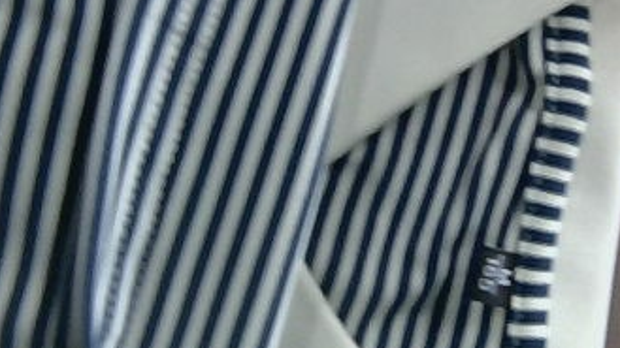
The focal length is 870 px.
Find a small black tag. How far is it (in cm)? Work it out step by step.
Location: (494, 266)
Endpoints: (489, 305), (497, 249)
Span in pixels = sqrt((497 - 489)^2 + (305 - 249)^2) = 57 px
True span ≈ 1.4 cm
Depth = focal length * true span / span in pixels = 870 * 1.4 / 57 = 21.4 cm
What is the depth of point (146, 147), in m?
0.191
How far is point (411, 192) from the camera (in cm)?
21.8
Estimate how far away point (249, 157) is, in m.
0.196
